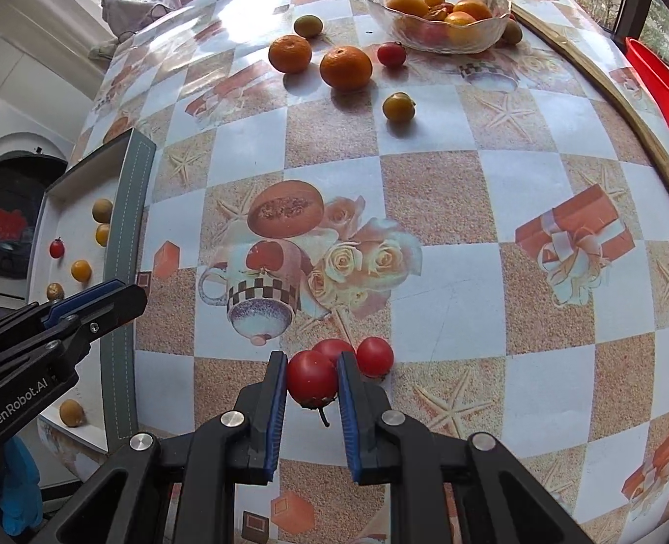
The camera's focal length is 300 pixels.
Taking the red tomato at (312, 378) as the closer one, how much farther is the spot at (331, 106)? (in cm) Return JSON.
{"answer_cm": 9.9}
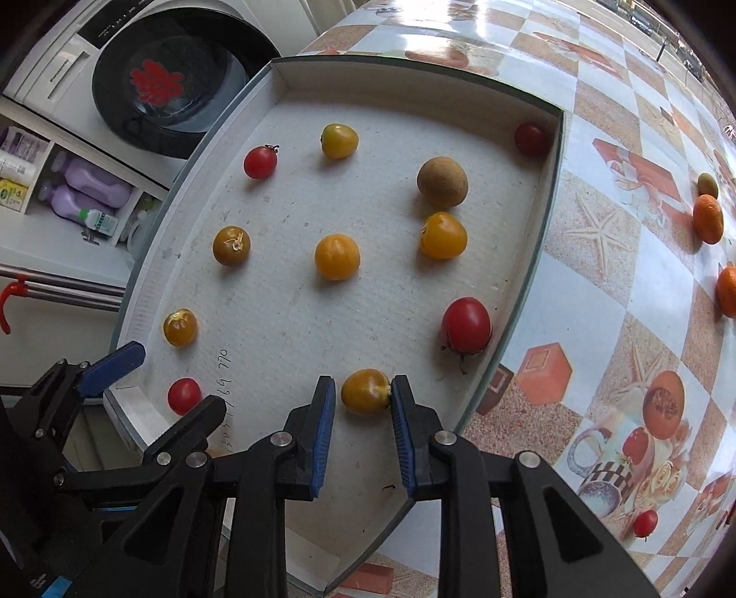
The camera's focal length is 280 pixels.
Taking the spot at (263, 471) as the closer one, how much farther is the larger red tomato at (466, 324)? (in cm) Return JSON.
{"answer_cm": 4.5}
